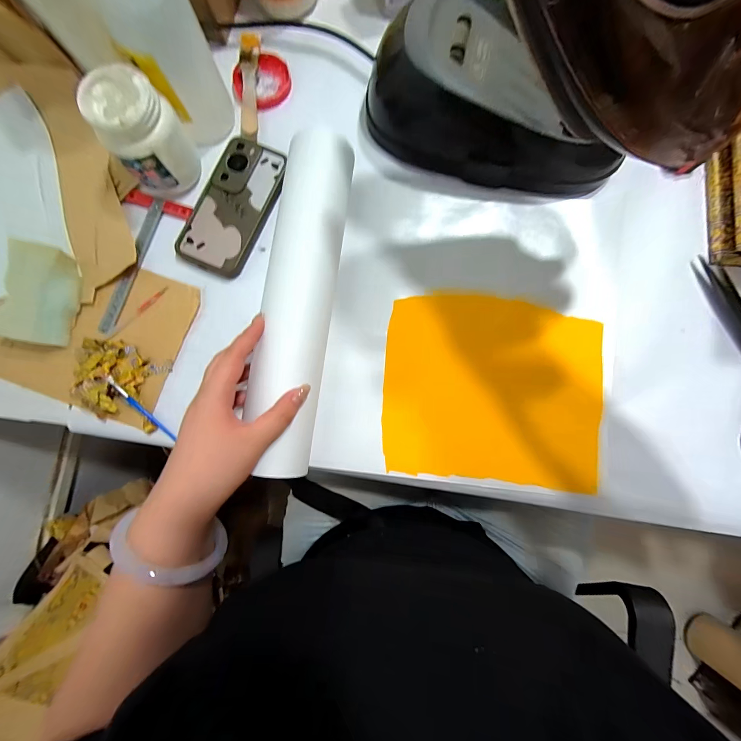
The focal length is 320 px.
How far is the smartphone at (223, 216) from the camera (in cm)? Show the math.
Opposite edges: (263, 145), (202, 269)
Real size across the view ≈ 16.3 cm
Apparent size = √((263 - 202)² + (269 - 145)²) = 138 px
Depth = focal length × real size / apparent size = 320 × 16.3 / 138 = 37.8 cm
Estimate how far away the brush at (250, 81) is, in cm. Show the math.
Opposite edges: (250, 33), (247, 138)
Real size across the view ≈ 12.9 cm
Apparent size = √((250 - 247)² + (138 - 33)²) = 105 px
Depth = focal length × real size / apparent size = 320 × 12.9 / 105 = 39.3 cm
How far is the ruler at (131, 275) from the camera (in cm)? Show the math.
Opposite edges: (160, 199), (103, 335)
Real size across the view ≈ 17.2 cm
Apparent size = √((160 - 103)² + (335 - 199)²) = 147 px
Depth = focal length × real size / apparent size = 320 × 17.2 / 147 = 37.4 cm
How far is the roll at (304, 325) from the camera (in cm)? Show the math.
Opposite edges: (321, 129), (268, 478)
Real size across the view ≈ 35.3 cm
Apparent size = √((321 - 268)² + (478 - 129)²) = 353 px
Depth = focal length × real size / apparent size = 320 × 35.3 / 353 = 32.0 cm
